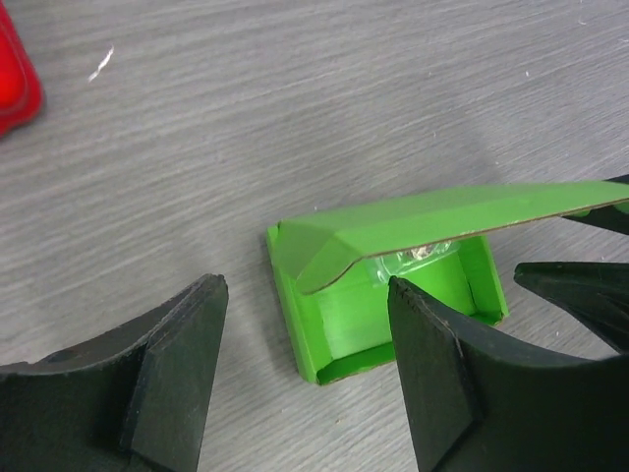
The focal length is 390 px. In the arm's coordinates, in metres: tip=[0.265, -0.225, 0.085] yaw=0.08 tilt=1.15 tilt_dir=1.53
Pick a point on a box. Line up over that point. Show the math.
Box: at (321, 251)
Spot straight below the gripper: (306, 285)
Error right in the image ≈ -0.002 m
Error up in the image ≈ 0.007 m
Image right, in the arm's axes = (cos(yaw), sin(yaw)) = (cos(0.08), sin(0.08)) = (0.997, 0.080)
Image up, in the arm's axes = (-sin(yaw), cos(yaw)) = (-0.080, 0.997)
Move = error right × image right + error up × image up = -0.002 × (0.997, 0.080) + 0.007 × (-0.080, 0.997) = (-0.003, 0.007) m
Target = tip + move = (0.265, -0.225) + (-0.003, 0.007) = (0.262, -0.218) m
Length of the move = √((-0.003)² + 0.007²) = 0.008 m
Lined up to begin with (within 0.02 m)? 0.008 < 0.02, so yes
